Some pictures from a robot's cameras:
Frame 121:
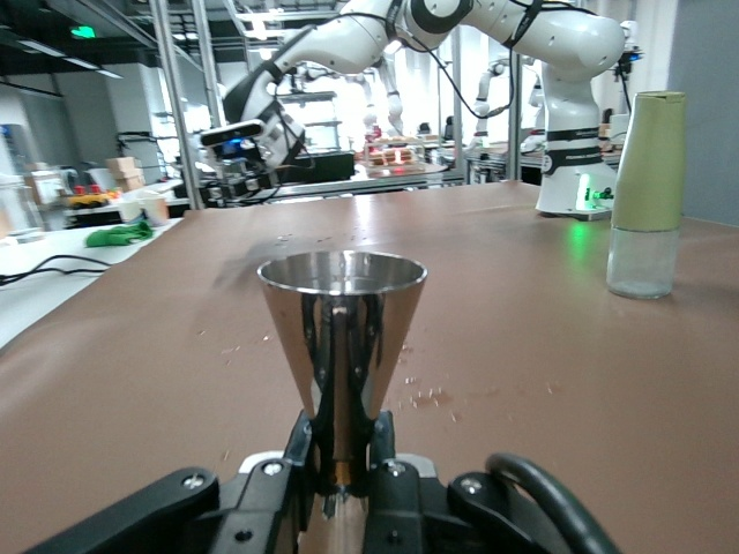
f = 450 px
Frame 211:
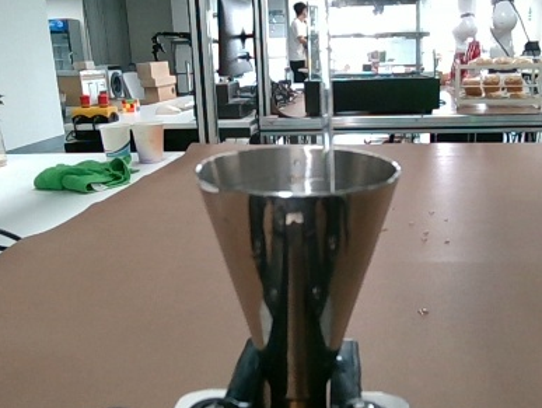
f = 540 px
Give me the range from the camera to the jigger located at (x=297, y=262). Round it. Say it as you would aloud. eleven centimetres
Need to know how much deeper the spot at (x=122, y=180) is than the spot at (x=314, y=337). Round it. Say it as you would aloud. ninety-three centimetres
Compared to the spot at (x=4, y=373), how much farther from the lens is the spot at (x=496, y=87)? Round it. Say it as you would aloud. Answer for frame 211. one hundred sixty-three centimetres
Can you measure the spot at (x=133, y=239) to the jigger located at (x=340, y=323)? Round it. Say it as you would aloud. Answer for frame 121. one hundred twenty-six centimetres
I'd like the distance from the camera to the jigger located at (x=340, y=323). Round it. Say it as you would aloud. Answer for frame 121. eleven centimetres
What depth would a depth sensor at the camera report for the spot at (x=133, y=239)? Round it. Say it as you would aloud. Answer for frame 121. one hundred nineteen centimetres
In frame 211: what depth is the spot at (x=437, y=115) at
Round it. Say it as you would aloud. one hundred eighty-seven centimetres
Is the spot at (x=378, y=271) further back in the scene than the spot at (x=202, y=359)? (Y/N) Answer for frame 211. Y
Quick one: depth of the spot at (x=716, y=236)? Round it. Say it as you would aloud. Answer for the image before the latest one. seventy-six centimetres
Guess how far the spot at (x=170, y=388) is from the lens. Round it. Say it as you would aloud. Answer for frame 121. forty-two centimetres
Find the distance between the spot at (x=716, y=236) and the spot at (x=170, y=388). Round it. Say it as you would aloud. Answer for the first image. eighty-seven centimetres
